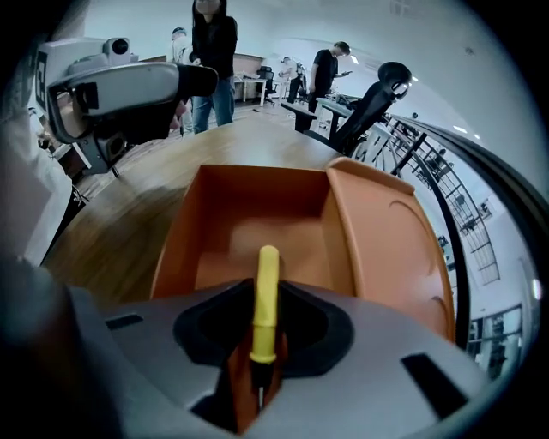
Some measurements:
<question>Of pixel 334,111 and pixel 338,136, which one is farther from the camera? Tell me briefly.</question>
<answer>That's pixel 334,111.</answer>
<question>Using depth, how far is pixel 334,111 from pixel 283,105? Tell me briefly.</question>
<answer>Best guess: 54.5 cm.</answer>
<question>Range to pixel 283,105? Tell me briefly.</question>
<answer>The depth is 60.0 cm.</answer>
